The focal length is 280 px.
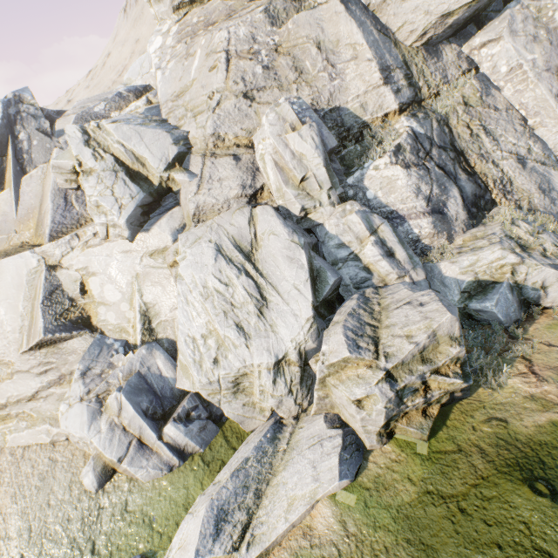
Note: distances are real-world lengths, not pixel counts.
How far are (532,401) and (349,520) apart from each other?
15.0 ft

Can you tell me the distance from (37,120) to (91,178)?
6.39 m

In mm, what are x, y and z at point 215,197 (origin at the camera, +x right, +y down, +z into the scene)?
(-2313, -2984, 10211)

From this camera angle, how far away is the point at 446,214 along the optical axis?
362 inches

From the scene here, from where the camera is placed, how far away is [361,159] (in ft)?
33.0

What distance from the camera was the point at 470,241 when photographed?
8711mm

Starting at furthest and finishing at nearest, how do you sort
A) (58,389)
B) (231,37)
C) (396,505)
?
(231,37), (58,389), (396,505)

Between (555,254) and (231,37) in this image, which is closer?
(555,254)

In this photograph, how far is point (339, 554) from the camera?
514cm

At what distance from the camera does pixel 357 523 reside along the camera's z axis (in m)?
5.40

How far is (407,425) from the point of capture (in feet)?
20.3

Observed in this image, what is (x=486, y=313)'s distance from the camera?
7.39 meters

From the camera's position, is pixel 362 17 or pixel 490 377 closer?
pixel 490 377

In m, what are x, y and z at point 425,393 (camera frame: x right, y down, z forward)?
(3.18, 2.48, 6.05)

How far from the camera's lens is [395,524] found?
5152 millimetres

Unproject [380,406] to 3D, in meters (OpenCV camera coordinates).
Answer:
(2.04, 2.57, 5.61)

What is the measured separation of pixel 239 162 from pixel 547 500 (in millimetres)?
11579

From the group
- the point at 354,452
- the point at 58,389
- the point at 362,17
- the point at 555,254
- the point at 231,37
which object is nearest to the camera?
the point at 354,452

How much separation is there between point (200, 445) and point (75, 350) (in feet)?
19.3

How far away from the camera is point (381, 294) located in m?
7.63

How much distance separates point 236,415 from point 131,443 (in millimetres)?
3315

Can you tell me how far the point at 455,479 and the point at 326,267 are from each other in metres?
5.50

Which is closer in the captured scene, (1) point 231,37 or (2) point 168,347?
(2) point 168,347
